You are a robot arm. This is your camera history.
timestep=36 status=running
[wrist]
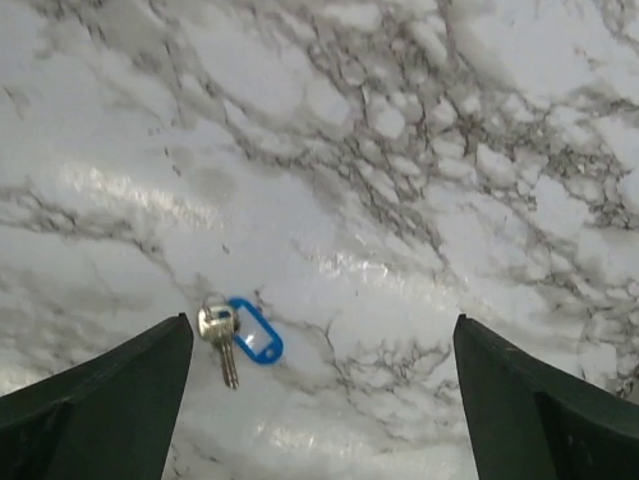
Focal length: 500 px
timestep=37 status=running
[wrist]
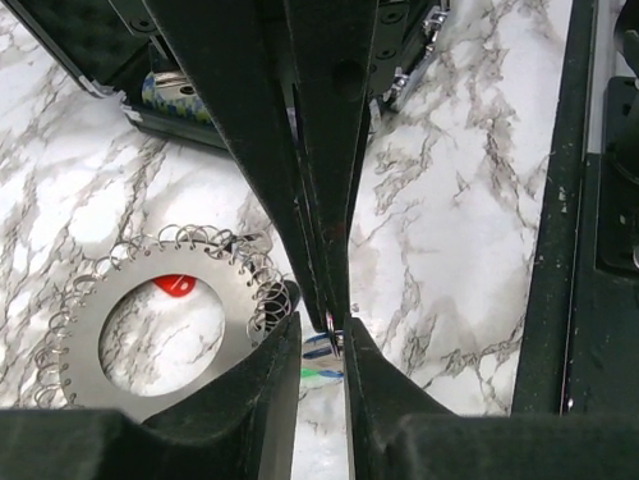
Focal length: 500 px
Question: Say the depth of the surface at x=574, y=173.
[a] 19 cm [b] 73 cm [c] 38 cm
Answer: c

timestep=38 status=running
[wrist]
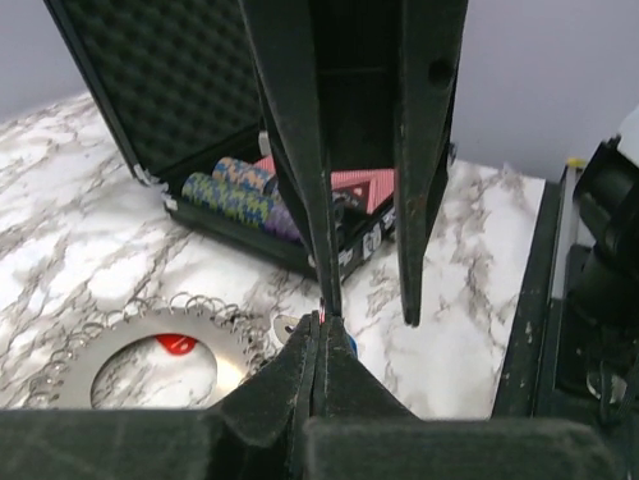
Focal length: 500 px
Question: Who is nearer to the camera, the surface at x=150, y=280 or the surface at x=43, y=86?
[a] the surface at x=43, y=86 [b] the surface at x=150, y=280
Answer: b

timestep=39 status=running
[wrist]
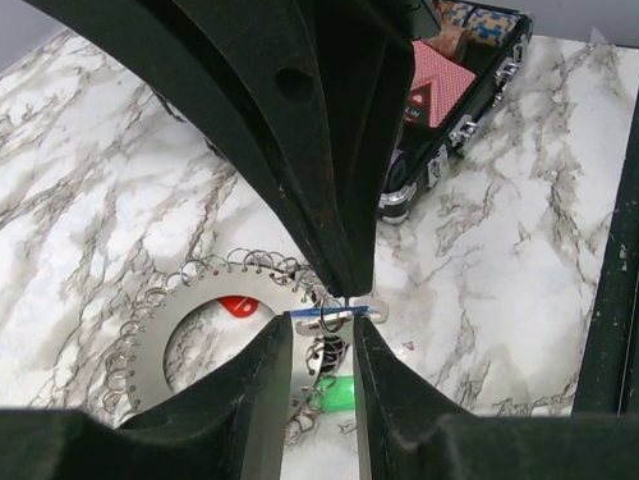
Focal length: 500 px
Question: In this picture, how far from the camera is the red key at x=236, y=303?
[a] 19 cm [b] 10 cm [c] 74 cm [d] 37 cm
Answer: d

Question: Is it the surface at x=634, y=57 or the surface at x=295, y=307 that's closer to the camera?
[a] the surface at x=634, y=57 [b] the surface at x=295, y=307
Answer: b

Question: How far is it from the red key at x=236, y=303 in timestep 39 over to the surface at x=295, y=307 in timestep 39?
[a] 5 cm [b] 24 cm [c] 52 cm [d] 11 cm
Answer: a

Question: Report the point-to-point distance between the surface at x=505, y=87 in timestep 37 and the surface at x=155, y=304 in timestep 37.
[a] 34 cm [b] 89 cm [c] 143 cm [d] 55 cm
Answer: a

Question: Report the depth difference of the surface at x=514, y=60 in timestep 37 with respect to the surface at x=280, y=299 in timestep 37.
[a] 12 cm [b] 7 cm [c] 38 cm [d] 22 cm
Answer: a

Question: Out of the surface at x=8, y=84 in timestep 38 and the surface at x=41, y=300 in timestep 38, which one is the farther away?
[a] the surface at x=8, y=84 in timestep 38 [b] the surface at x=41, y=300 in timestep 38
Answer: a

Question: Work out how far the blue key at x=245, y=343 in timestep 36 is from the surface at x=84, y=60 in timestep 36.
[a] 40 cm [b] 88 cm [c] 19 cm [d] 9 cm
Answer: c

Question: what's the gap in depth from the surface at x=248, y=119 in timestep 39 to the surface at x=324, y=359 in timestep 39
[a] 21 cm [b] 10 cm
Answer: a

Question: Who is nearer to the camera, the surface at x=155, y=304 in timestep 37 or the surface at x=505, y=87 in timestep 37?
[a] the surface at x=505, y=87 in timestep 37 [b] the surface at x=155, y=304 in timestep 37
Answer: b

